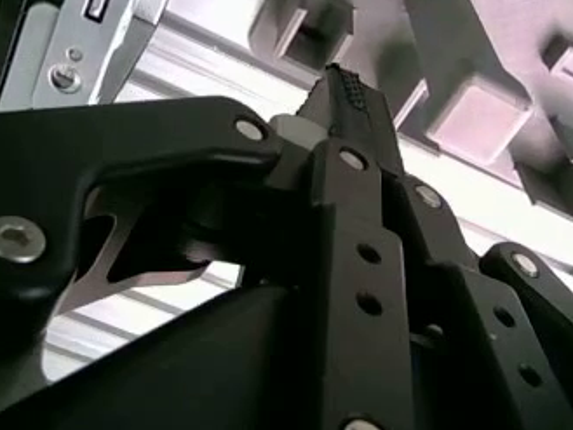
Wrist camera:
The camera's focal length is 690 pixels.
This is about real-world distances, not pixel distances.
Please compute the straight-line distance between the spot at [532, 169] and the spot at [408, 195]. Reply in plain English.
A string stretched from the spot at [532, 169] to the spot at [408, 195] would measure 30.0 cm.
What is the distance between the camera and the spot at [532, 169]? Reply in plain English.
The depth of the spot at [532, 169] is 39.8 cm.
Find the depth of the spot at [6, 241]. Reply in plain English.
The spot at [6, 241] sits 7.6 cm from the camera.
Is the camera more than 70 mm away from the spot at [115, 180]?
yes
